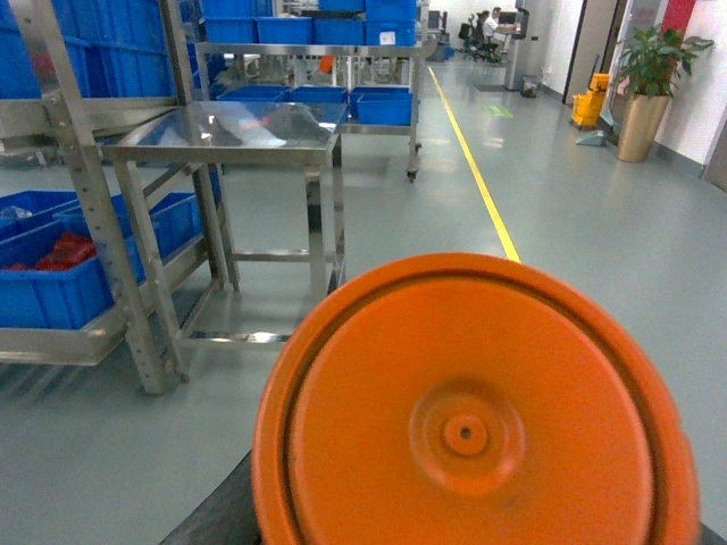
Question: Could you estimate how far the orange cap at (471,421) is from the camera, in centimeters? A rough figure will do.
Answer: About 8 cm from the camera.

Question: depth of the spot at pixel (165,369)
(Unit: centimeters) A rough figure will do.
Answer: Roughly 151 cm.

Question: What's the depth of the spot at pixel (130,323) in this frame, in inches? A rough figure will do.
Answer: I'd estimate 51 in.

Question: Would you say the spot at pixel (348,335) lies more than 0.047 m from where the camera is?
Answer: yep

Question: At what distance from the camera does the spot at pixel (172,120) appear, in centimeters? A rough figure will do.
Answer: Its depth is about 133 cm.

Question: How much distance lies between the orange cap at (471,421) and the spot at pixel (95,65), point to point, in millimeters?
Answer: About 1568 mm.

